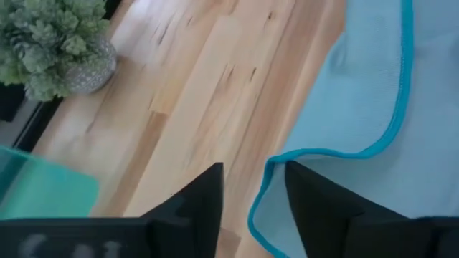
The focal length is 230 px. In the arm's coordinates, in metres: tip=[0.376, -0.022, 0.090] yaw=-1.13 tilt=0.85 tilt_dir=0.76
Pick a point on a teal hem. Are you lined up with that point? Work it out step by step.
Teal hem: at (267, 168)
Spot straight below the gripper: (283, 201)
Error right in the image ≈ -0.011 m
Error up in the image ≈ 0.027 m
Image right, in the arm's axes = (cos(yaw), sin(yaw)) = (cos(-1.13), sin(-1.13)) = (0.427, -0.904)
Image up, in the arm's axes = (-sin(yaw), cos(yaw)) = (0.904, 0.427)
Move = error right × image right + error up × image up = -0.011 × (0.427, -0.904) + 0.027 × (0.904, 0.427) = (0.020, 0.021) m
Target = tip + move = (0.376, -0.022) + (0.020, 0.021) = (0.396, -0.001) m
Length of the move = √(0.020² + 0.021²) = 0.029 m
Lined up (within 0.02 m)? 0.029 ≥ 0.02, so no
